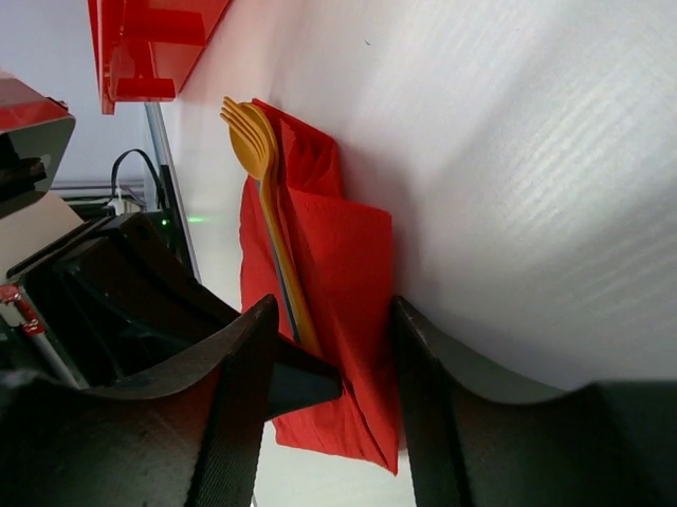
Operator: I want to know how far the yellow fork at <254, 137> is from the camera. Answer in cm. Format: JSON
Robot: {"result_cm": 24.0}
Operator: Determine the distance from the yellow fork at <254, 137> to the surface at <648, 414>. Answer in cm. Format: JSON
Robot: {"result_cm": 23.5}
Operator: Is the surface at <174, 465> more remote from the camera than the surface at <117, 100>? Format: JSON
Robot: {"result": false}
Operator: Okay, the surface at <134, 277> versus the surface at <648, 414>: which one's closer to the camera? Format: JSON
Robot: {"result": "surface at <648, 414>"}
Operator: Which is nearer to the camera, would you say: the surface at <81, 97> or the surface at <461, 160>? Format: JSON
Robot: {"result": "surface at <461, 160>"}
